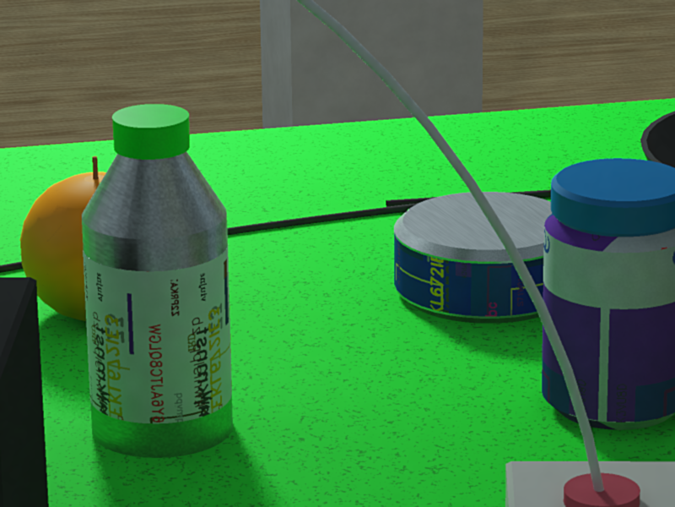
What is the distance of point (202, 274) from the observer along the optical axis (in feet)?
3.498

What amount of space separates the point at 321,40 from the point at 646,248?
2.478 m

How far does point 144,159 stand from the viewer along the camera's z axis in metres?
1.056

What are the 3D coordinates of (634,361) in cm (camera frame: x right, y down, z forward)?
(11.9, 4.3, 108.9)

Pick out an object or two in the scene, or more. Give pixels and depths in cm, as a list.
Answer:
- jar [612, 291]: 107.9 cm
- can [470, 257]: 120.1 cm

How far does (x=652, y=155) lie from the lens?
131.2cm

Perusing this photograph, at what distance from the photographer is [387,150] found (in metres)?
1.441

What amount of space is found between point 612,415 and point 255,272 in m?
0.240

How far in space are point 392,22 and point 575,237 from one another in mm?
2480

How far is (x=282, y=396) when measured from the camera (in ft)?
3.745

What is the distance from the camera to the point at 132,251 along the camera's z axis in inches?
41.58

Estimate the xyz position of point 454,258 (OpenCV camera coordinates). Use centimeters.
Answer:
(5.2, 0.2, 120.3)

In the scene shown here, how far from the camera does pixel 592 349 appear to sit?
1090mm

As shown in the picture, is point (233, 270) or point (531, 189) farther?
point (531, 189)

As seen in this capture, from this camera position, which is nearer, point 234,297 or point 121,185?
point 121,185

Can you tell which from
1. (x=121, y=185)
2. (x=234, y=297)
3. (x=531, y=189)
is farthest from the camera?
(x=531, y=189)

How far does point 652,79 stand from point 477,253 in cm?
285.9

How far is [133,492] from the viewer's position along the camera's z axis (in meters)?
1.057
